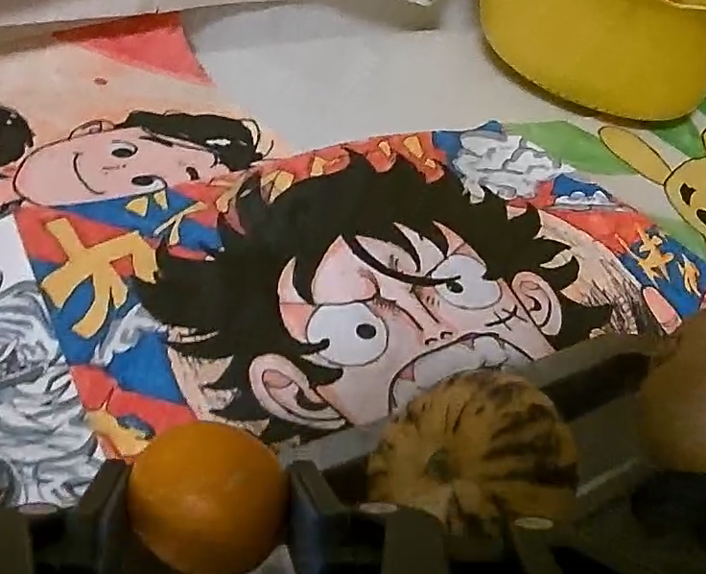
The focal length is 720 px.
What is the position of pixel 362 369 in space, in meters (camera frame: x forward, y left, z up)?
(0.233, -0.003, -0.027)

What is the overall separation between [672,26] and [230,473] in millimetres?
359

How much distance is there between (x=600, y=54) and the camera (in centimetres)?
38.9

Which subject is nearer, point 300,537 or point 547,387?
point 300,537

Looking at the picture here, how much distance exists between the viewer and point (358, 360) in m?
0.236

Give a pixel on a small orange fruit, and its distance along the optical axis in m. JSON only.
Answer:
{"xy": [207, 496], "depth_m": 0.128}

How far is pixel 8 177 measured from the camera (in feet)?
0.947

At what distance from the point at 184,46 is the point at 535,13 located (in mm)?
212

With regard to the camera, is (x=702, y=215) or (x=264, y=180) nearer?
(x=264, y=180)

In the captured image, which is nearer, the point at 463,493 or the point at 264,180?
the point at 463,493

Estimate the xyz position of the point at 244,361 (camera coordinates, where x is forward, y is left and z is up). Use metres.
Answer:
(0.227, 0.035, -0.024)

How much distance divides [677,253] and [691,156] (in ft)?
0.519

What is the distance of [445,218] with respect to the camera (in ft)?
1.009

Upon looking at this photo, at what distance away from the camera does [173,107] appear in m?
0.359

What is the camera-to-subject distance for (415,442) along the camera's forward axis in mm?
164

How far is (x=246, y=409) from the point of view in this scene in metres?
0.212

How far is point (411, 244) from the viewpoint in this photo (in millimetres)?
287

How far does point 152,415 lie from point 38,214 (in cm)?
10.7
